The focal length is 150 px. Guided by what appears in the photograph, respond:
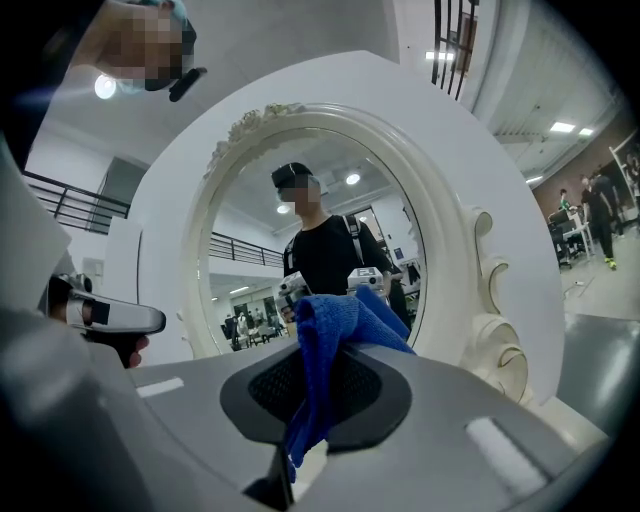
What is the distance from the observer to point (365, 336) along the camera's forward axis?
92 mm

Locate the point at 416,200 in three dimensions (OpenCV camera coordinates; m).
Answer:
(0.124, -0.076, 0.168)

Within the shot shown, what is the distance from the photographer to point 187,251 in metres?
0.306

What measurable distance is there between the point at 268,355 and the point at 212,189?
42.8cm

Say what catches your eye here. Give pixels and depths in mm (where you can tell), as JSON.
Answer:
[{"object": "blue cloth", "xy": [335, 341], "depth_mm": 81}, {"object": "glass", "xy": [301, 251]}]

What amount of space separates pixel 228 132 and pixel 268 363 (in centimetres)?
48.2

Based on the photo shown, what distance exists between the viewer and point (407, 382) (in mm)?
40

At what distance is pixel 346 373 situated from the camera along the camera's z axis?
76mm

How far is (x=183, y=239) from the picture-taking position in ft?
1.005

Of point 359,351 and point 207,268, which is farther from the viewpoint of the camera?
point 207,268

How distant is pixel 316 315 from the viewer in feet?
0.251

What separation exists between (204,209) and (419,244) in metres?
0.468

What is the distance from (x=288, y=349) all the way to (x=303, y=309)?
0.028 metres

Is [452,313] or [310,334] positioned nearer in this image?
[310,334]

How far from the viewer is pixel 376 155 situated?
201 millimetres

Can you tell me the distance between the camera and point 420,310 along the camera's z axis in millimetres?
163

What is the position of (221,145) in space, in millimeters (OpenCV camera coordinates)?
(-251, -293, 293)

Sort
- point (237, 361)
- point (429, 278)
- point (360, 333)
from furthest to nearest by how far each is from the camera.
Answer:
point (429, 278), point (360, 333), point (237, 361)
